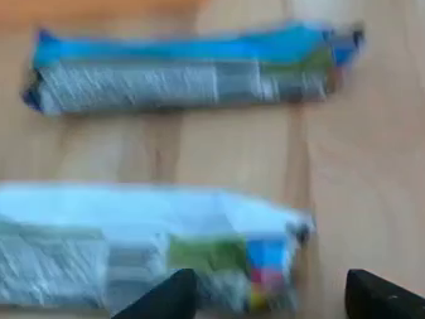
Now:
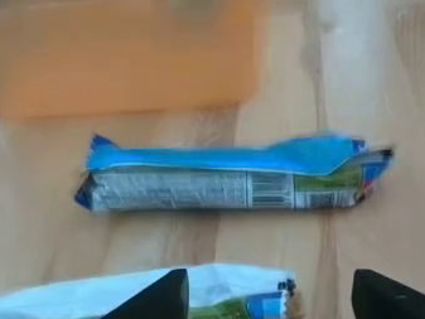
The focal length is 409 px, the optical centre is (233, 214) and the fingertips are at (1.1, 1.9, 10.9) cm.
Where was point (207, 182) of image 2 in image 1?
[168, 75]
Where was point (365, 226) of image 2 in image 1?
[337, 114]
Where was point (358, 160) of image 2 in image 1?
[328, 47]
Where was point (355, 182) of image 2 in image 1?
[325, 70]
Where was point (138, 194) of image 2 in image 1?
[92, 90]
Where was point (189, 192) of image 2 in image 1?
[149, 86]
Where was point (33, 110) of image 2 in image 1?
out of view
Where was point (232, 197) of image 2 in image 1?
[196, 90]
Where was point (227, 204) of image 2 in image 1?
[191, 97]
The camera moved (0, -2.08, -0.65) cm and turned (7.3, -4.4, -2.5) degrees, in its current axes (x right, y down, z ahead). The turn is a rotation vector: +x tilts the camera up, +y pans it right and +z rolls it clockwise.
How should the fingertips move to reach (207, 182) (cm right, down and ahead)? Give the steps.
In image 1: (168, 75)
Lens distortion: small
Corrected for the turn = (168, 75) rotated by (-7.3, 4.4, 2.5) degrees = (206, 130)
Disparity in y = 130 - 182 = -52 px
Pixels from centre = 130 - 214 = -84 px
Depth = (focal length * move down - pixels from centre * move ahead) / disparity = (409 * (-2.08) - (-84) * (-0.65)) / (-52) = (-850.72 - 54.6) / (-52) = -905.32 / (-52) = 17.4 cm
Right of the camera = (x - centre x) * depth / focal length = (207 - 233) * 17.4 / 409 = -1.1 cm
Down from the camera = (y - centre y) * depth / focal length = (182 - 214) * 17.4 / 409 = -1.4 cm
From the fingertips = (right, down, depth) - fingertips = (-1.1, -1.4, 17.4) - (1.1, 1.9, 10.9) = (-2.2, -3.3, 6.5) cm
Between the fingers? no
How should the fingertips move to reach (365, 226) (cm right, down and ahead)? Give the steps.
In image 1: (337, 114)
Lens distortion: small
Corrected for the turn = (337, 114) rotated by (-7.3, 4.4, 2.5) degrees = (372, 171)
Disparity in y = 171 - 226 = -55 px
Pixels from centre = 171 - 214 = -43 px
Depth = (focal length * move down - pixels from centre * move ahead) / disparity = (409 * (-2.08) - (-43) * (-0.65)) / (-55) = (-850.72 - 27.95) / (-55) = -878.67 / (-55) = 16.0 cm
Right of the camera = (x - centre x) * depth / focal length = (365 - 233) * 16.0 / 409 = 5.2 cm
Down from the camera = (y - centre y) * depth / focal length = (226 - 214) * 16.0 / 409 = 0.5 cm
From the fingertips = (right, down, depth) - fingertips = (5.2, 0.5, 16.0) - (1.1, 1.9, 10.9) = (4.1, -1.4, 5.1) cm
Between the fingers? no
